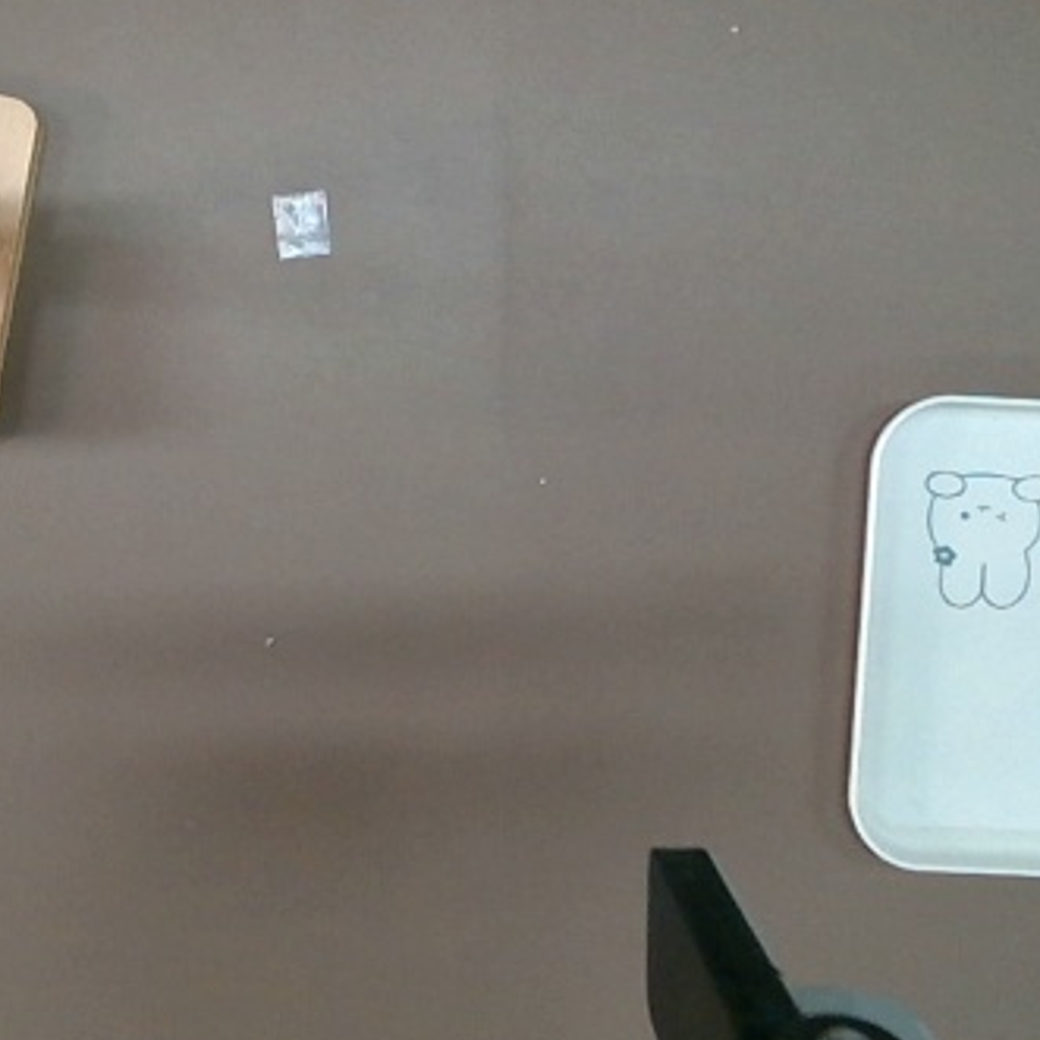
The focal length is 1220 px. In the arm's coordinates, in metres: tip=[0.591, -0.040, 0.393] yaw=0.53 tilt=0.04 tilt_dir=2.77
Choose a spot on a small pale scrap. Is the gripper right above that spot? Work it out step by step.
Small pale scrap: at (300, 221)
Where the gripper would land: (377, 510)
Gap right in the picture ≈ -0.033 m
Gap up in the picture ≈ 0.133 m
Picture right, in the arm's axes = (cos(yaw), sin(yaw)) = (cos(0.53), sin(0.53)) = (0.863, 0.506)
Picture up, in the arm's axes = (-sin(yaw), cos(yaw)) = (-0.506, 0.863)
Move = gap right * picture right + gap up * picture up = -0.033 * (0.863, 0.506) + 0.133 * (-0.506, 0.863) = (-0.096, 0.098) m
Goal = tip + move = (0.591, -0.040) + (-0.096, 0.098) = (0.495, 0.058) m
Distance to move = sqrt((-0.096)^2 + 0.098^2) = 0.137 m
Lined up (within 0.02 m)? 0.137 >= 0.02, so no
